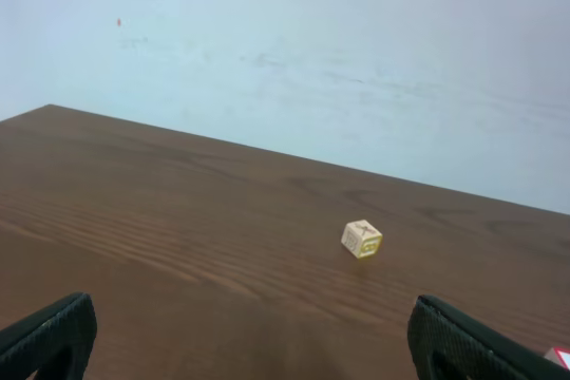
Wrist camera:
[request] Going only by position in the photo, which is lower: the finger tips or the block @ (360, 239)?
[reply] The finger tips.
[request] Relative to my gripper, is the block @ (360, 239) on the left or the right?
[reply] Right.
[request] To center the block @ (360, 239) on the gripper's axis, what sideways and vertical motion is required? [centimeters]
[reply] Right by 12.3 centimeters and down by 14.4 centimeters.
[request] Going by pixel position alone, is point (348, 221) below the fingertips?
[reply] No.
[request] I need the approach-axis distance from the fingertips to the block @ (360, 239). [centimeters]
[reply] About 24.8 centimeters.
